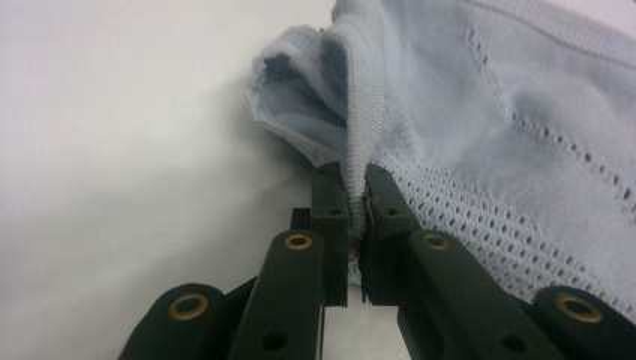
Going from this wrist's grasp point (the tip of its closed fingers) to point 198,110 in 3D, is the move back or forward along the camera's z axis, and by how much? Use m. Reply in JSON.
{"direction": "forward", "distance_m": 0.024}

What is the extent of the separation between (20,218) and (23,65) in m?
0.064

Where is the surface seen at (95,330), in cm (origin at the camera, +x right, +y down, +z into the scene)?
(-6.5, 4.4, 9.4)

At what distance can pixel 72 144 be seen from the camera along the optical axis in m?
0.116

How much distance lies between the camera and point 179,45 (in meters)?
0.149

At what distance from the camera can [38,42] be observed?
131mm

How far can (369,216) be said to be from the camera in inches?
3.33

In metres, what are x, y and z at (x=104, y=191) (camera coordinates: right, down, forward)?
(-0.074, 0.004, 0.112)

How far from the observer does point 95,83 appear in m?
0.130

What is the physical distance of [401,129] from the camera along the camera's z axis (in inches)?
4.99

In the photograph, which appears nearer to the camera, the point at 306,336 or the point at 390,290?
the point at 306,336

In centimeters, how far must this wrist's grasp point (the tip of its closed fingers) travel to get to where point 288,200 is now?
2.7

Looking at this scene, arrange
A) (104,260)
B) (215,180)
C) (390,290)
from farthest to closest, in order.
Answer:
(215,180) → (104,260) → (390,290)

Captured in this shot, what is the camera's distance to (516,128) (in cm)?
14.9

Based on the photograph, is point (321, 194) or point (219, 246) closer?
point (321, 194)

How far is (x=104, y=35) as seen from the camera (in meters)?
0.141

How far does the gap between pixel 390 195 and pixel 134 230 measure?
0.085 metres

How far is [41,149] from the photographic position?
0.370 feet

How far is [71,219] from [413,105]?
13.4cm

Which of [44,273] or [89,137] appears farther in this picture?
[89,137]

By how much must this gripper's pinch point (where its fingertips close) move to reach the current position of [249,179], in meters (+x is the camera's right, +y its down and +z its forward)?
(-0.037, -0.007, 0.015)

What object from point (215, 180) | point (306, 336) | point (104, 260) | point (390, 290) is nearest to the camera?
point (306, 336)

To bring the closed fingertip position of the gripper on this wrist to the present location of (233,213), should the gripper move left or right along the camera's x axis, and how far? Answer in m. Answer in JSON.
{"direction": "left", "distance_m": 0.041}

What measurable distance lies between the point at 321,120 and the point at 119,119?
79 mm

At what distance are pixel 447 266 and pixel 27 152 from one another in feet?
0.448

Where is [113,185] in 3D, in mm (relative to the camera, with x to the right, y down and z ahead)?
(-72, 2, 114)
